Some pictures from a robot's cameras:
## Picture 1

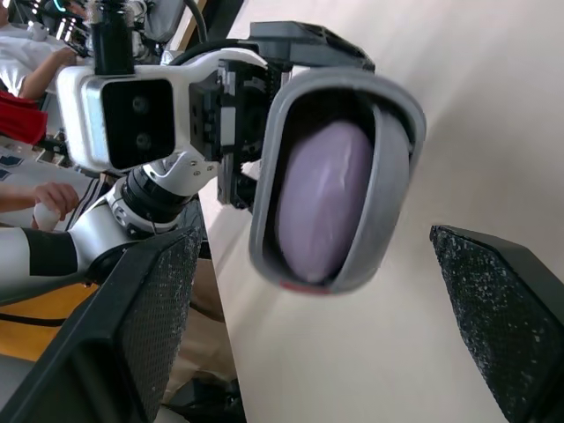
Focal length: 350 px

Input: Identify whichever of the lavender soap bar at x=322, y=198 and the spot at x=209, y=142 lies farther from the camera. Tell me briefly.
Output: It's the spot at x=209, y=142.
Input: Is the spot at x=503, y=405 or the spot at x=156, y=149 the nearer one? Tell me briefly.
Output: The spot at x=503, y=405 sits closer.
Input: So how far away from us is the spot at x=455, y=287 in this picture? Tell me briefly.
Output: I'd estimate 8.9 cm.
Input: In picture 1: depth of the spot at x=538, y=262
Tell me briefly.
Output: The spot at x=538, y=262 sits about 7.1 cm away.
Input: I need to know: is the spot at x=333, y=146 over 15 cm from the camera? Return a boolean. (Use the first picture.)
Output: False
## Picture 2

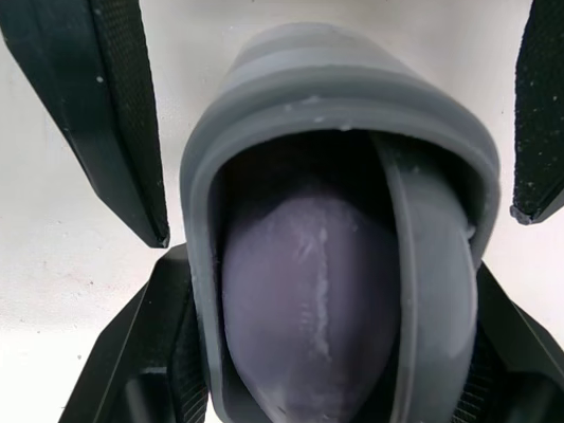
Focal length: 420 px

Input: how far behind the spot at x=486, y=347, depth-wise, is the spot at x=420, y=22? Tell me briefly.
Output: 6.5 cm behind.
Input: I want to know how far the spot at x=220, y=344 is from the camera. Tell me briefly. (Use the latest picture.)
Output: It's about 6.5 cm away.
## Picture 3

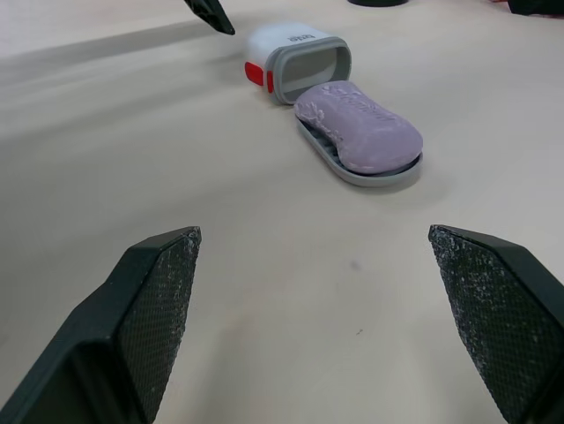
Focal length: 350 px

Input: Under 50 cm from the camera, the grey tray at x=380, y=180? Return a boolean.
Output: True
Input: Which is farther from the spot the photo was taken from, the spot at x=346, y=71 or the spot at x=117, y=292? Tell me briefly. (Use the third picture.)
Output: The farther one is the spot at x=346, y=71.
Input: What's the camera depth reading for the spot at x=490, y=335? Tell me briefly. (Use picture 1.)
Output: Approximately 7.4 cm.
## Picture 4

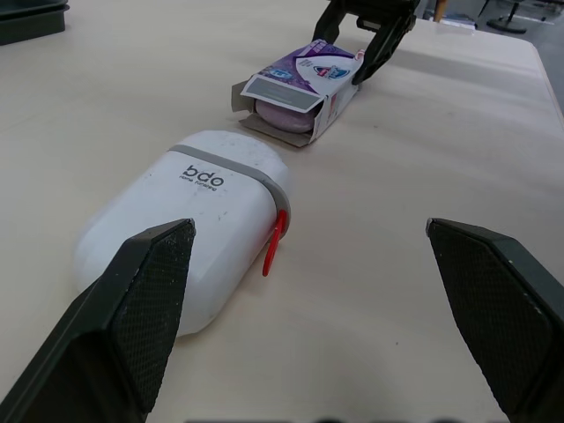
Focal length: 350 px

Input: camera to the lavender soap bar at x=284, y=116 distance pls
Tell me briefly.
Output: I'd estimate 24.1 cm.
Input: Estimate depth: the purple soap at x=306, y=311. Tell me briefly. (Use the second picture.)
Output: Depth: 5.4 cm.
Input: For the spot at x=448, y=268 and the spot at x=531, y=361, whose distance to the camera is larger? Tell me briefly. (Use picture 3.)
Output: The spot at x=448, y=268 is further away.
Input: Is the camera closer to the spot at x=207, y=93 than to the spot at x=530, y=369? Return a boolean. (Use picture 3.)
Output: False
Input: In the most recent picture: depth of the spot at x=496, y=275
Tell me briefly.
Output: Roughly 7.1 cm from the viewpoint.
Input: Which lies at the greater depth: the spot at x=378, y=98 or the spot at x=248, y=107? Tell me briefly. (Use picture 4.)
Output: Farther: the spot at x=378, y=98
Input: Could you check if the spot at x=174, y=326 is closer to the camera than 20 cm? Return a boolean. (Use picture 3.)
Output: True
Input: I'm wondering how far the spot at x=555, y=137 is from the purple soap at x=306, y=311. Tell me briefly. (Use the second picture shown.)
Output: Just about 5.6 cm.
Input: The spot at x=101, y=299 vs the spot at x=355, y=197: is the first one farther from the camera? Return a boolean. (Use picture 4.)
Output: False
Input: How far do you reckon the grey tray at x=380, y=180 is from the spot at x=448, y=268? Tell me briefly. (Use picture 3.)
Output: 10.0 cm
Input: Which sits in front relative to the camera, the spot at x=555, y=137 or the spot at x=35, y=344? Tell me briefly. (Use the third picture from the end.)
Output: The spot at x=555, y=137 is nearer.
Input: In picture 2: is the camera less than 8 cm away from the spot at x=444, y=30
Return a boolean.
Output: False
